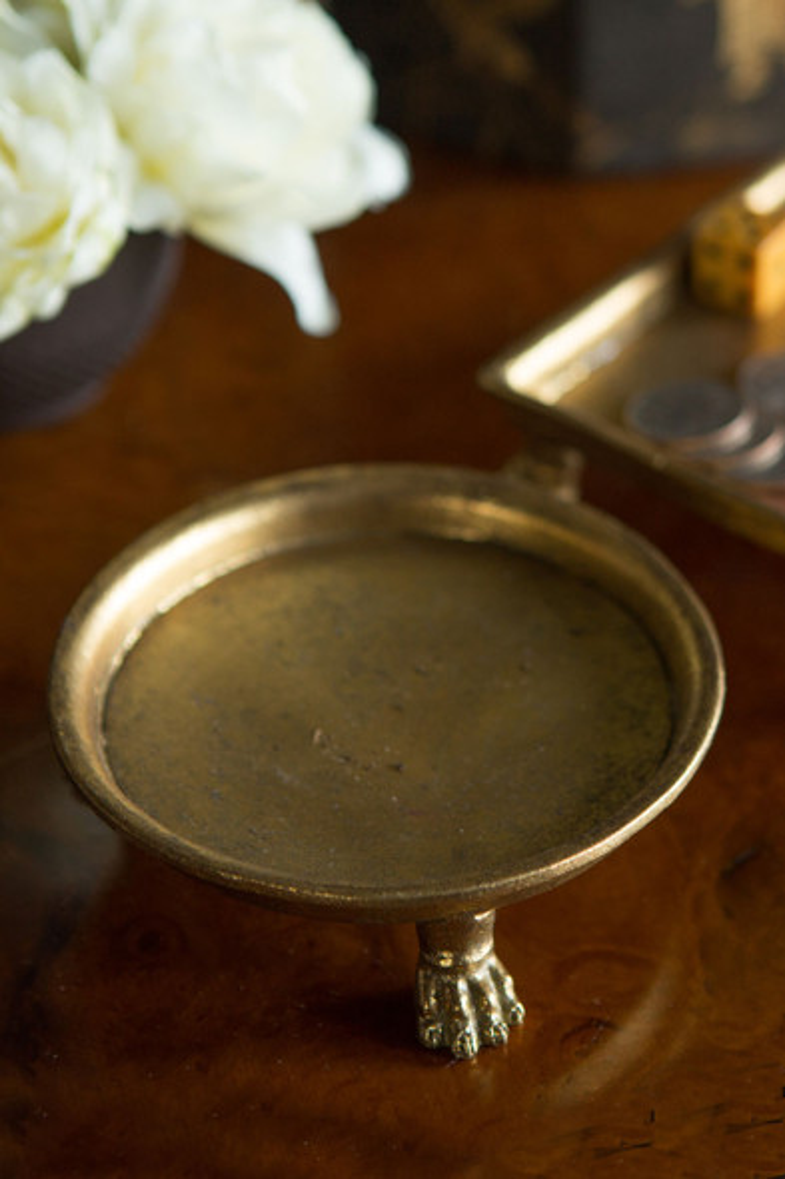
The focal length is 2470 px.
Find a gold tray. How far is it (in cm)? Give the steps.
Pixel: (392, 706)
Edges: (56, 682), (716, 724)
Span in pixels = √((716 - 56)² + (724 - 682)²) = 661 px
Real span ≈ 10.9 cm
Depth = focal length × real span / span in pixels = 2470 × 10.9 / 661 = 40.7 cm
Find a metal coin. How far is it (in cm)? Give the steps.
Pixel: (692, 416)
Edges: (626, 408), (754, 422)
Span in pixels = √((754 - 626)² + (422 - 408)²) = 129 px
Real span ≈ 2.4 cm
Depth = focal length × real span / span in pixels = 2470 × 2.4 / 129 = 46.0 cm
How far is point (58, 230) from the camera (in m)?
0.419
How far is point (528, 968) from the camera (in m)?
0.396
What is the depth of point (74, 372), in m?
0.481
